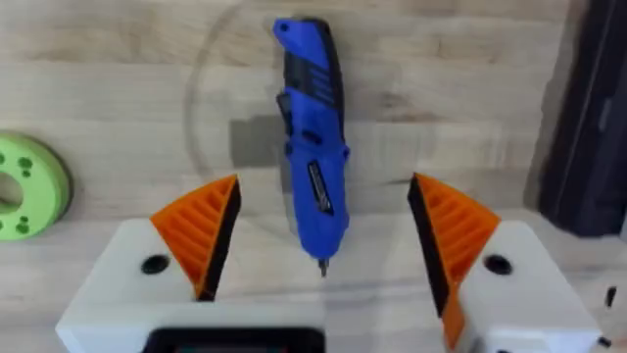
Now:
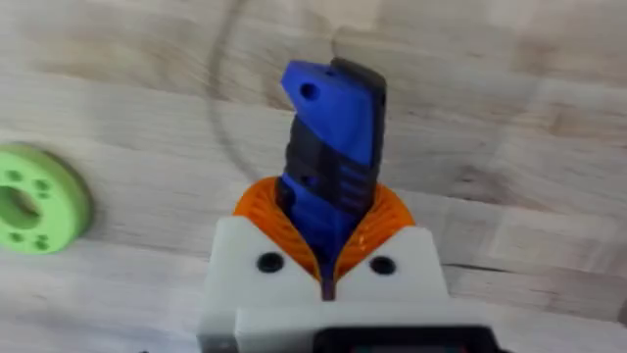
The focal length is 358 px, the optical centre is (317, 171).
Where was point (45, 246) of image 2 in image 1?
[26, 229]
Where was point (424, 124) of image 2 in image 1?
[347, 63]
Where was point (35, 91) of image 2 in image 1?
[13, 79]
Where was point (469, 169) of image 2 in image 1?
[388, 95]
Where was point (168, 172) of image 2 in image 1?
[143, 138]
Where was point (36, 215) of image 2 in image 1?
[15, 204]
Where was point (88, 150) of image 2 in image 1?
[66, 129]
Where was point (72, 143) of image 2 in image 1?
[50, 125]
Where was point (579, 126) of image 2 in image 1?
[455, 50]
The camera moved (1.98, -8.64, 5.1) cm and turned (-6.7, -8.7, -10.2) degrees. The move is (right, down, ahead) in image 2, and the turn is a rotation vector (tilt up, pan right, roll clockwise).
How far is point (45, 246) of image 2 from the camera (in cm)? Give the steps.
In image 1: (26, 229)
Lens distortion: small
With the camera's turn undone = (26, 229) rotated by (6.7, 8.7, 10.2) degrees = (106, 141)
Shift in y = 141 − 246 = -105 px
Pixels from centre = 141 − 171 = -30 px
Depth = (focal length × move down − pixels from centre × move ahead) / shift = (358 × (-8.64) − (-30) × 5.1) / (-105) = (-3093.12 − (-153)) / (-105) = -2940.12 / (-105) = 28.0 cm
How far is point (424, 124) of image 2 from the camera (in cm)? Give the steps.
In image 1: (347, 63)
Lens distortion: small
With the camera's turn undone = (347, 63) rotated by (6.7, 8.7, 10.2) degrees = (429, 24)
Shift in y = 24 − 124 = -100 px
Pixels from centre = 24 − 171 = -147 px
Depth = (focal length × move down − pixels from centre × move ahead) / shift = (358 × (-8.64) − (-147) × 5.1) / (-100) = (-3093.12 − (-749.7)) / (-100) = -2343.42 / (-100) = 23.4 cm
